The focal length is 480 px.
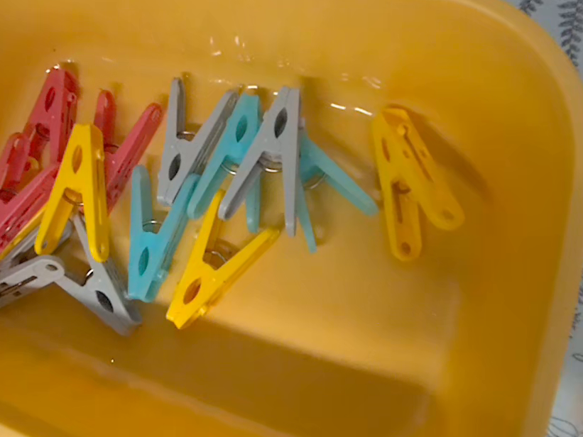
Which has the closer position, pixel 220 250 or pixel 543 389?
pixel 543 389

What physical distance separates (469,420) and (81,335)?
0.525 ft

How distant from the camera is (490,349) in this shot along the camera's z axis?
172 millimetres

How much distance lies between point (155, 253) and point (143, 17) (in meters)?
0.10

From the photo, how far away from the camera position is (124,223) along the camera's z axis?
0.704ft

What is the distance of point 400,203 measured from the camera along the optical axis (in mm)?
203

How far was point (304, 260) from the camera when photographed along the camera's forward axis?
207mm

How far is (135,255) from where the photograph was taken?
20.2 centimetres

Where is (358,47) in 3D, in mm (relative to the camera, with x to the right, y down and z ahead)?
(23, -59, 184)

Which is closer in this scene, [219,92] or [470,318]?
[470,318]

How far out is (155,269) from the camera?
7.85 inches

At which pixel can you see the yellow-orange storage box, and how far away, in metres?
(287, 395), 0.196 metres

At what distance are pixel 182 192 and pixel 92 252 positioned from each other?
1.77 inches

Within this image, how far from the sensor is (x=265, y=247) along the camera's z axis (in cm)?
20.3

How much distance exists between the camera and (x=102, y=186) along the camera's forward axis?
0.661ft

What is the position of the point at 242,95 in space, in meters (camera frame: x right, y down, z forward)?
(-0.023, -0.051, 0.212)

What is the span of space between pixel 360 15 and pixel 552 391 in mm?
119
